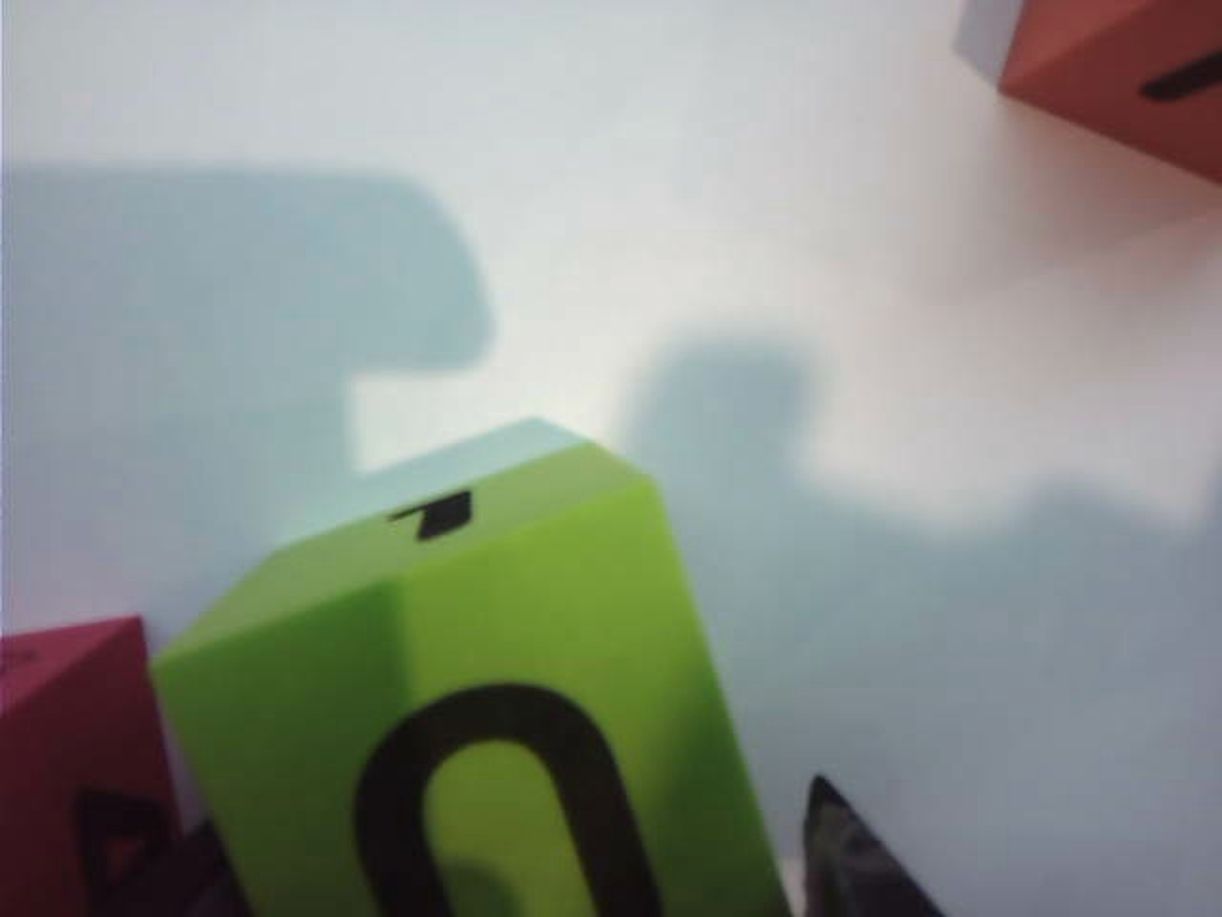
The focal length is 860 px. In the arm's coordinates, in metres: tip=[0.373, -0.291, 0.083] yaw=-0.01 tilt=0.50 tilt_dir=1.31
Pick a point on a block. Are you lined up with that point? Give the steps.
Block: at (451, 707)
Going straight down, the gripper lands at: (542, 808)
Offset right in the image ≈ -0.009 m
Offset up in the image ≈ 0.014 m
Image right, in the arm's axes = (cos(yaw), sin(yaw)) = (cos(-0.01), sin(-0.01)) = (1.000, -0.010)
Image up, in the arm's axes = (-sin(yaw), cos(yaw)) = (0.010, 1.000)
Move = offset right × image right + offset up × image up = -0.009 × (1.000, -0.010) + 0.014 × (0.010, 1.000) = (-0.009, 0.014) m
New position = tip + move = (0.373, -0.291) + (-0.009, 0.014) = (0.364, -0.277) m
Length of the move = √((-0.009)² + 0.014²) = 0.017 m
Lined up (within 0.02 m)? 0.017 < 0.02, so yes
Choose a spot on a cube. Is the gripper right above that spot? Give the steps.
Cube: at (1127, 67)
Going straight down, the gripper lands at: (542, 808)
Offset right in the image ≈ 0.080 m
Offset up in the image ≈ 0.094 m
Image right, in the arm's axes = (cos(yaw), sin(yaw)) = (cos(-0.01), sin(-0.01)) = (1.000, -0.010)
Image up, in the arm's axes = (-sin(yaw), cos(yaw)) = (0.010, 1.000)
Move = offset right × image right + offset up × image up = 0.080 × (1.000, -0.010) + 0.094 × (0.010, 1.000) = (0.081, 0.093) m
New position = tip + move = (0.373, -0.291) + (0.081, 0.093) = (0.454, -0.198) m
Length of the move = √(0.081² + 0.093²) = 0.123 m
Lined up (within 0.02 m)? 0.123 ≥ 0.02, so no
